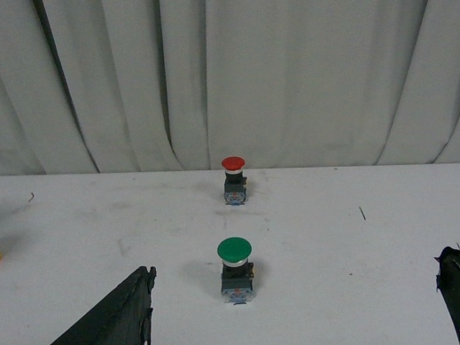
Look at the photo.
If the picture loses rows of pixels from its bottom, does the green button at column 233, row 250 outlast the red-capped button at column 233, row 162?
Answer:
No.
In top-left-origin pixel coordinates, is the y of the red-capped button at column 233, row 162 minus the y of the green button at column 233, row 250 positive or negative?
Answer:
Negative.
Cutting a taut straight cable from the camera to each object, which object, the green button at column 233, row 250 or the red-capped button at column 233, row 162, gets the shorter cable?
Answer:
The green button.
